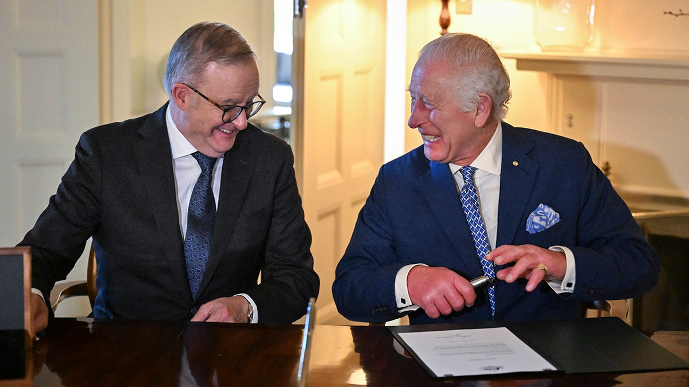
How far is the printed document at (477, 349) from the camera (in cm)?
140.8
